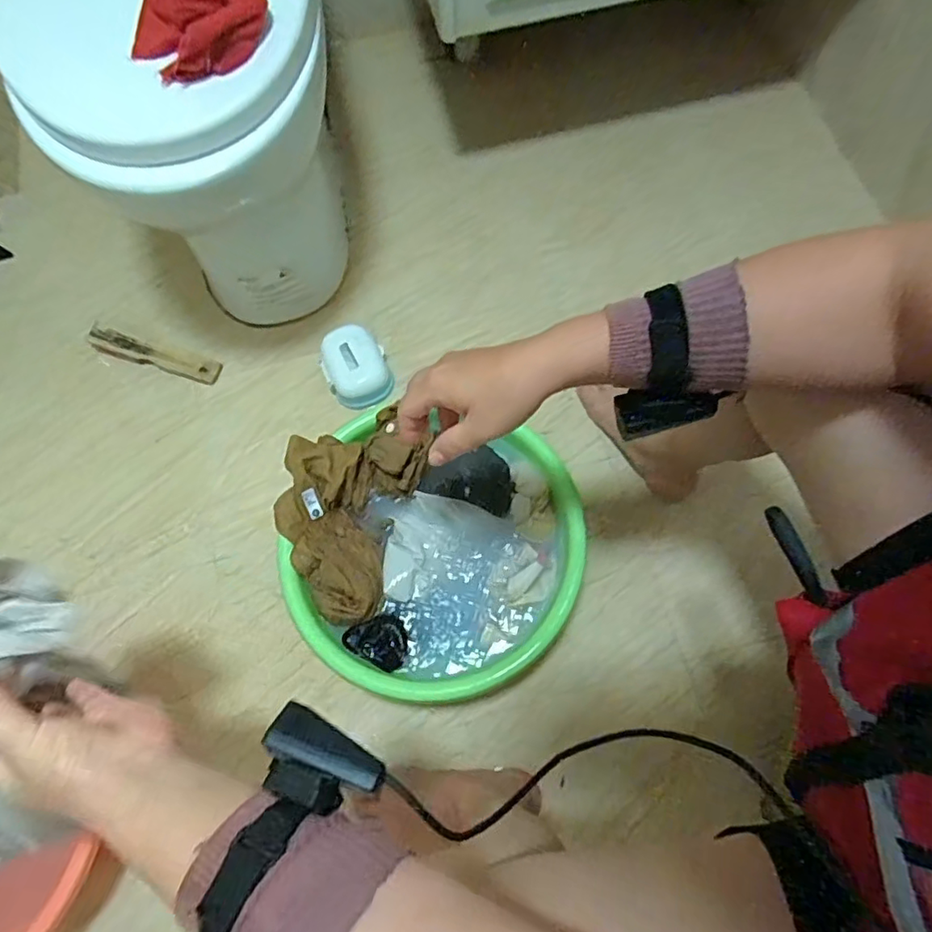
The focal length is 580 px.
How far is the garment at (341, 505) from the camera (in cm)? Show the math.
Edge pixels: (395, 404), (323, 616)
Actual size across the line of sight ≈ 27.7 cm
Size in the image = √((395 - 323)² + (616 - 404)²) = 224 px
Depth = focal length × actual size / size in the image = 580 × 27.7 / 224 = 71.7 cm
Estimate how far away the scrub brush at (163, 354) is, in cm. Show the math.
Edge pixels: (87, 335), (219, 375)
Actual size across the line of sight ≈ 22.0 cm
Size in the image = √((219 - 87)² + (375 - 335)²) = 138 px
Depth = focal length × actual size / size in the image = 580 × 22.0 / 138 = 92.5 cm
